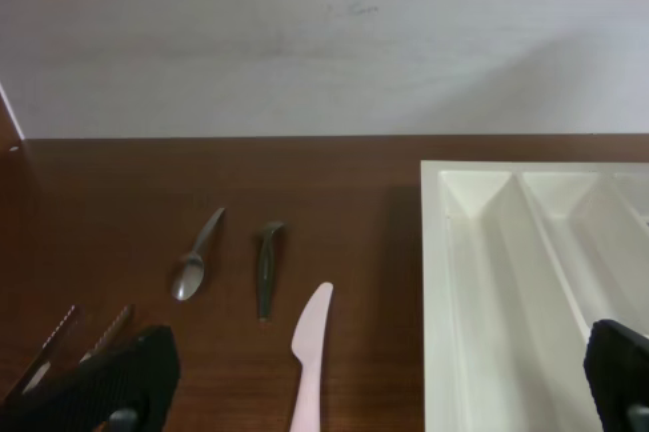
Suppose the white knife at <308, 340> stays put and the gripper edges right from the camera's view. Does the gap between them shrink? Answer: no
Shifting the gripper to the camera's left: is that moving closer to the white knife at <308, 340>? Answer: yes
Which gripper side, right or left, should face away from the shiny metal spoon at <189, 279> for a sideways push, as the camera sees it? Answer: right
